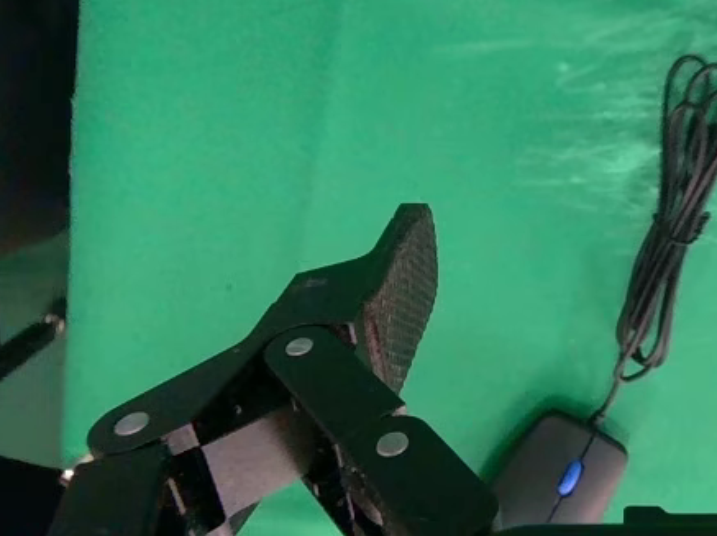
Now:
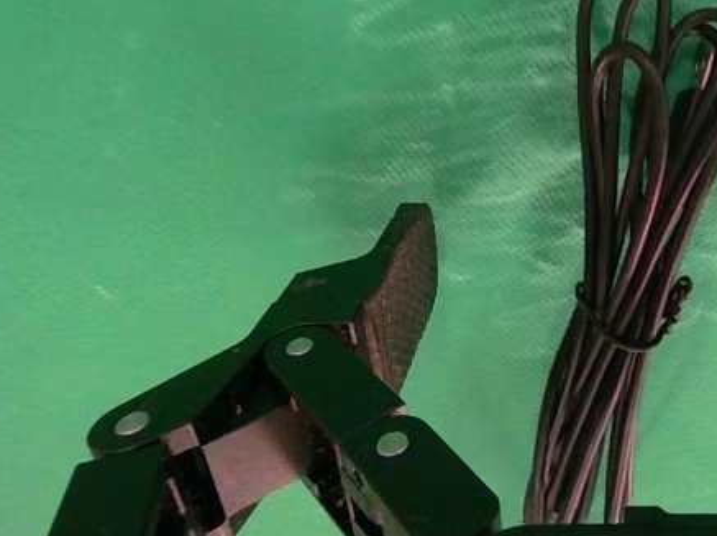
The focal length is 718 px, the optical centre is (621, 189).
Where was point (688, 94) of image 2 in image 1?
[714, 126]
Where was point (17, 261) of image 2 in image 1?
[382, 186]
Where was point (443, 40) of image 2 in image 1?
[600, 93]
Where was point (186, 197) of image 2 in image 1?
[467, 160]
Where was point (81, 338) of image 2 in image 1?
hidden
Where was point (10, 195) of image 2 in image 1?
[386, 154]
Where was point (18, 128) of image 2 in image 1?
[397, 122]
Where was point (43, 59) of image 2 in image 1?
[415, 91]
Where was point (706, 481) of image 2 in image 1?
[709, 334]
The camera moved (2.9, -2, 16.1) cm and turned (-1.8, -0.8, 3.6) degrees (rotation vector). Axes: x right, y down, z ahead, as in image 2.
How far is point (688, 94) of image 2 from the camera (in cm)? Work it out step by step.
Same point in image 1: (714, 126)
Lens distortion: small
Without the rotation = (714, 126) rotated by (1.8, 0.8, -3.6) degrees = (720, 97)
Parallax in x = 720 - 688 = 32 px
Pixels from centre = 720 - 621 = 99 px
Depth = (focal length * move right - pixels from centre * move ahead) / parallax = (718 * 2.9 - 99 * 16.1) / 32 = (2082.2 - 1593.9) / 32 = 488.3 / 32 = 15.3 cm
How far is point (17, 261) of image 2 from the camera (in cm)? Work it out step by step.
Same point in image 1: (382, 186)
Lens distortion: too large to triangulate
Estimated depth ~ 15.0 cm
